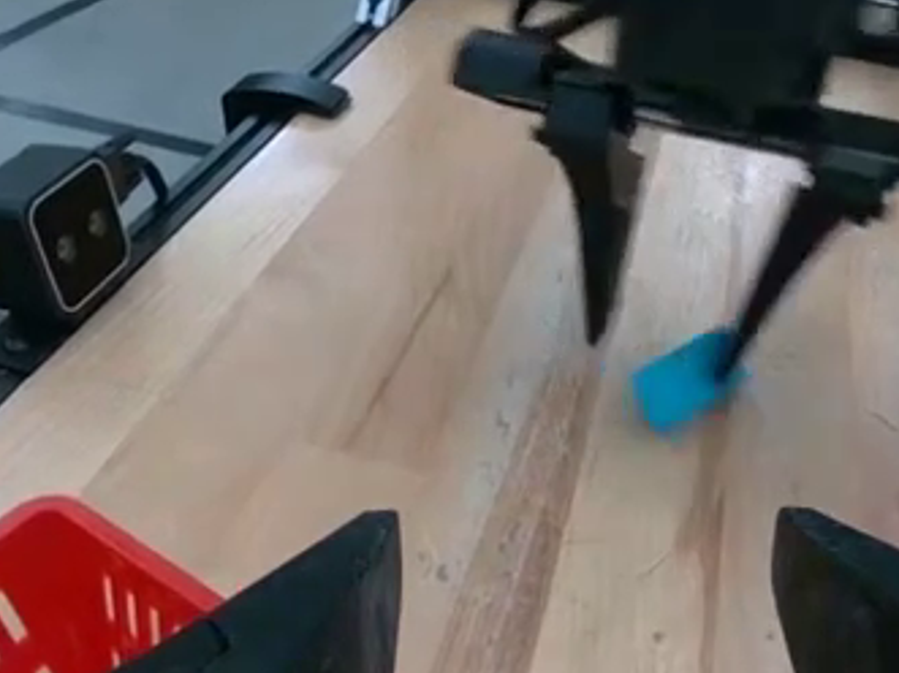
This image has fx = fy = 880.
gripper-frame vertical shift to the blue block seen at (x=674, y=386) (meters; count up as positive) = -0.05
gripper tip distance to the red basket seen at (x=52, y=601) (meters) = 0.13
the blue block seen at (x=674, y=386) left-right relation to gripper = right
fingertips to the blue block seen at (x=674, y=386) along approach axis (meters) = 0.19
